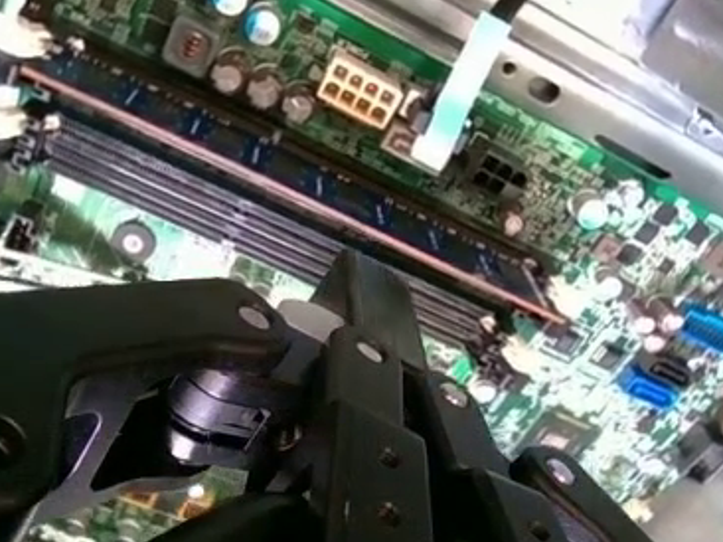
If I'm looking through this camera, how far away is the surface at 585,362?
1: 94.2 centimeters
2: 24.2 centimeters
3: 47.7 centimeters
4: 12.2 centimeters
2
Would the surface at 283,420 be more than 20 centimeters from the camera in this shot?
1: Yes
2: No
2
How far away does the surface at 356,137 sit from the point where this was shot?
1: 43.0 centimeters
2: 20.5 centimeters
2
